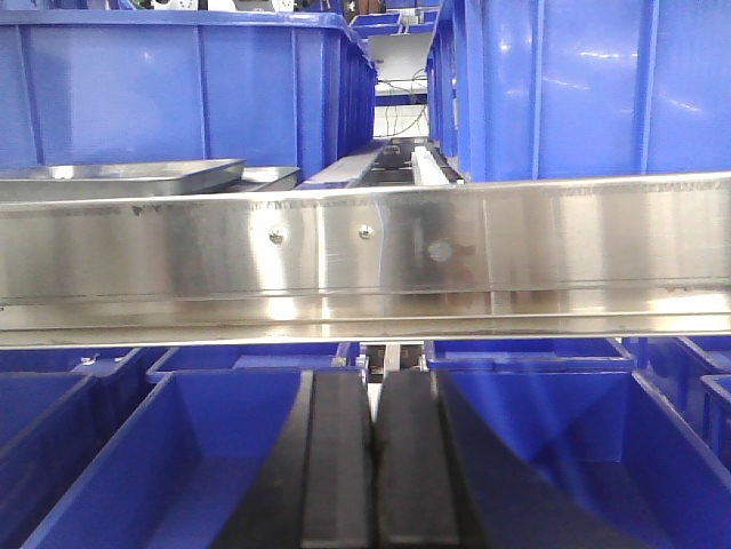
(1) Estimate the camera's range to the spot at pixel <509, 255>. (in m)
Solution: 0.34
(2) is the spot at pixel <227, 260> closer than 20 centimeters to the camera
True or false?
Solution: False
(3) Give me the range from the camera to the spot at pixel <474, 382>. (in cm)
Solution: 93
